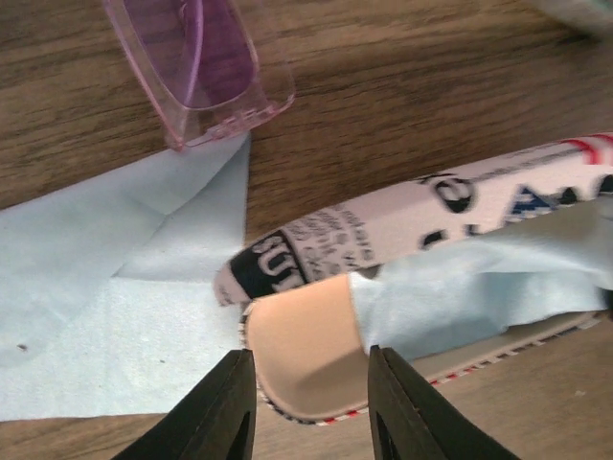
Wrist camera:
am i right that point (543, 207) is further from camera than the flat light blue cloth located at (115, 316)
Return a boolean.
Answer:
false
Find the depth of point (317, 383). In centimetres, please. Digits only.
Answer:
15.7
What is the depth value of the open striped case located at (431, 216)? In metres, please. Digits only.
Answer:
0.083
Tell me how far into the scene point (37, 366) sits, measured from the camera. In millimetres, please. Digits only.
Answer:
150
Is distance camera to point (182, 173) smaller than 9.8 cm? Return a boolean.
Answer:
false
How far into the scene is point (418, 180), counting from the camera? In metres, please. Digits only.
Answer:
0.092
